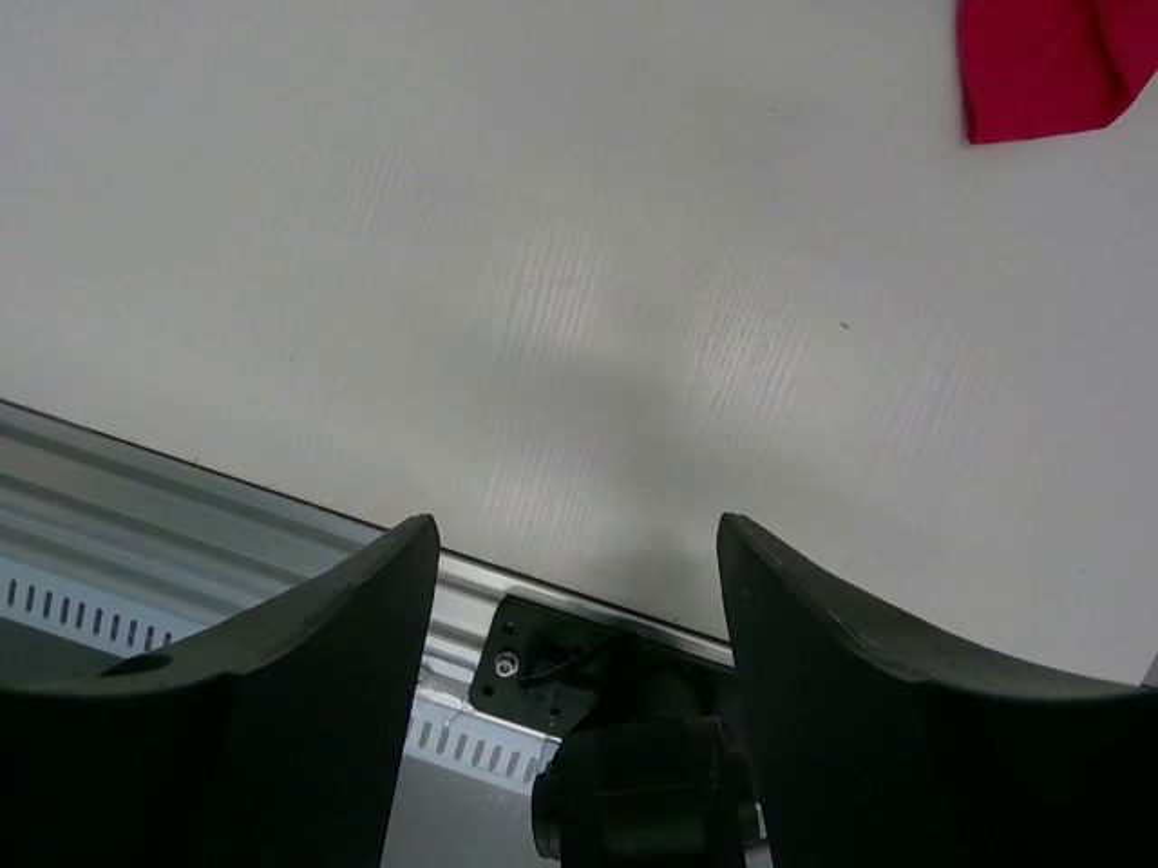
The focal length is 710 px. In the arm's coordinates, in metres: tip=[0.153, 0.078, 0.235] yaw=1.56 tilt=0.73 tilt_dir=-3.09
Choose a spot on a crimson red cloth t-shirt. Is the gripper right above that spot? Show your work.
Crimson red cloth t-shirt: pixel (1052, 67)
Going straight down, the gripper lands at: (605, 409)
Gap right in the picture ≈ 0.206 m
Gap up in the picture ≈ 0.160 m
Picture right, in the arm's axes = (cos(yaw), sin(yaw)) = (cos(1.56), sin(1.56)) = (0.011, 1.000)
Picture up, in the arm's axes = (-sin(yaw), cos(yaw)) = (-1.000, 0.011)
Move = gap right × picture right + gap up × picture up = 0.206 × (0.011, 1.000) + 0.160 × (-1.000, 0.011) = (-0.158, 0.208) m
Goal = tip + move = (0.153, 0.078) + (-0.158, 0.208) = (-0.005, 0.286) m
Distance to move = √((-0.158)² + 0.208²) = 0.261 m
Lined up (within 0.02 m)? 0.261 ≥ 0.02, so no
